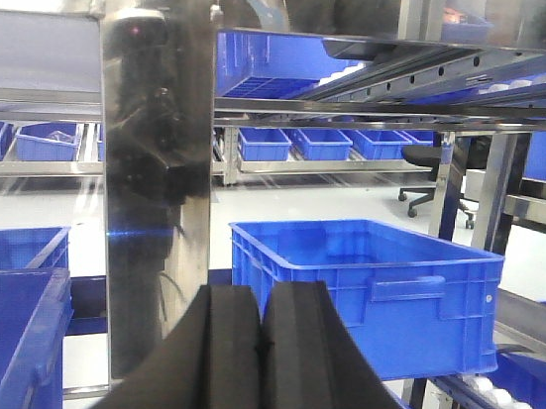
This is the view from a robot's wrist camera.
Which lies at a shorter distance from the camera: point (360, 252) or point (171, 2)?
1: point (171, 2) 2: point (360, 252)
1
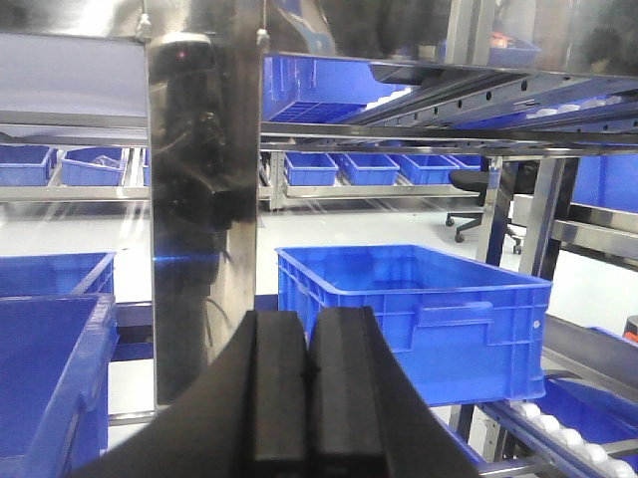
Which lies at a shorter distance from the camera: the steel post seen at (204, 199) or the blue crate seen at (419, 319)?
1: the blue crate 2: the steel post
2
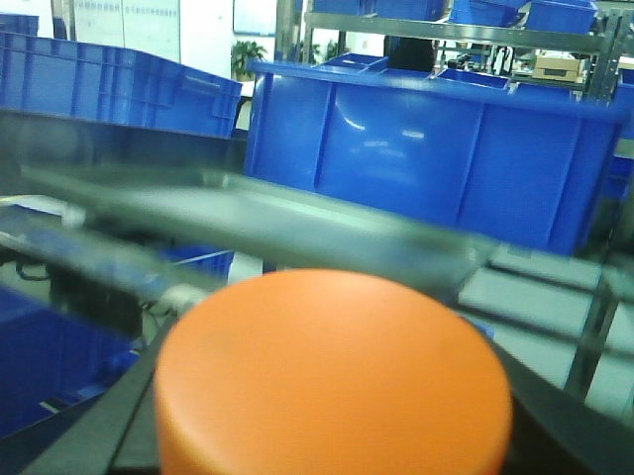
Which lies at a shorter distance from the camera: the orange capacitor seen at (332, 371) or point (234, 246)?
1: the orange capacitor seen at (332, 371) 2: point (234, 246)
1
